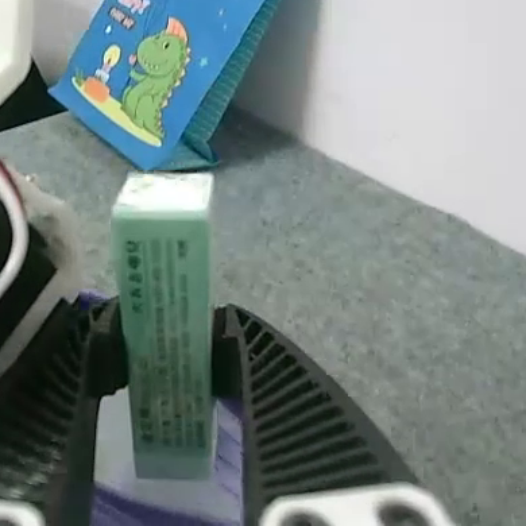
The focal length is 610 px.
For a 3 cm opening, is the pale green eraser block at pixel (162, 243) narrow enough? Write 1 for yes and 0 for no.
1

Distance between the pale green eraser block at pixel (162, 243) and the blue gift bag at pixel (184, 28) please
Going straight from the pale green eraser block at pixel (162, 243) to the blue gift bag at pixel (184, 28) covers 47.8 cm.

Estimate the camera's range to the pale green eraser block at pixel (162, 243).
From the lens, the pale green eraser block at pixel (162, 243) is about 10.8 cm away.

